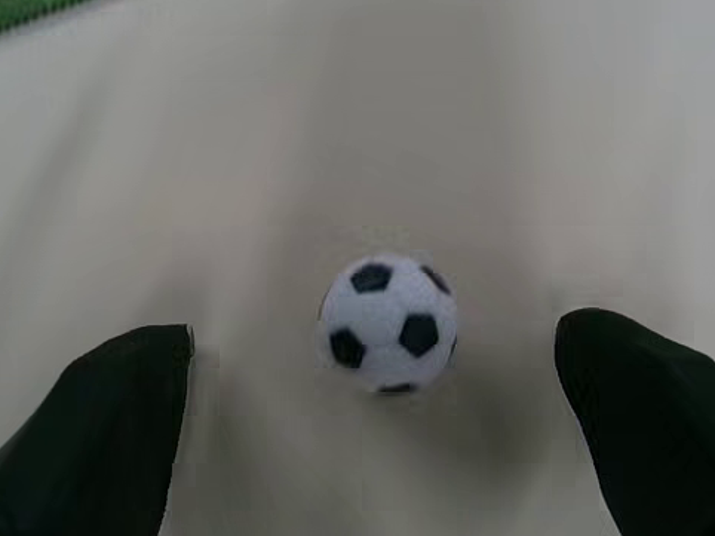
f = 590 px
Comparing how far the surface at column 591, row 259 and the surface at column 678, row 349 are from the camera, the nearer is the surface at column 678, row 349.
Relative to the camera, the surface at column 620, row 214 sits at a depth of 118 millimeters.
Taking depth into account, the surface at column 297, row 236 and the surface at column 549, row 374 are 55 millimeters apart.
